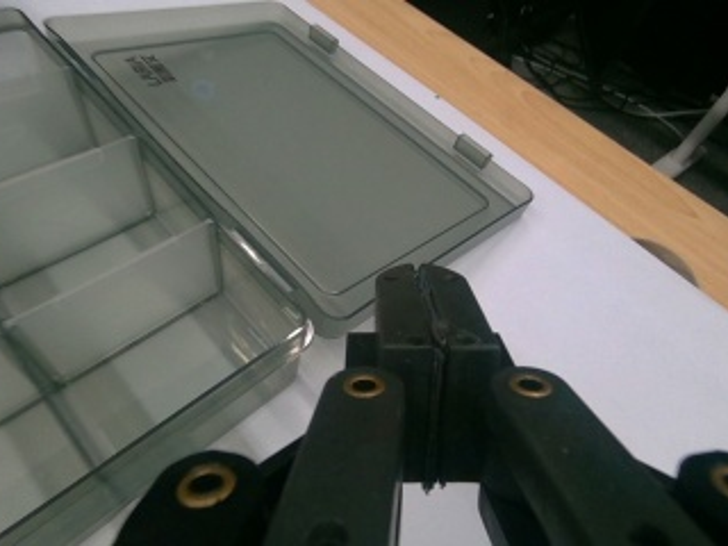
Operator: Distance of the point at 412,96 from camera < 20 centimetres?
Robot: no
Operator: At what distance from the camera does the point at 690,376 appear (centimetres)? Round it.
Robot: 20 centimetres
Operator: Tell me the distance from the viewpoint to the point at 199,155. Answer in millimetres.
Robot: 234 millimetres
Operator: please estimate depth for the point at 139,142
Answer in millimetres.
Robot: 174 millimetres
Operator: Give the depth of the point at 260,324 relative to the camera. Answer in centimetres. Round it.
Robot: 19 centimetres
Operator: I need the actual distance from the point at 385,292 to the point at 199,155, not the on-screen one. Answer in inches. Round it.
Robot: 7 inches
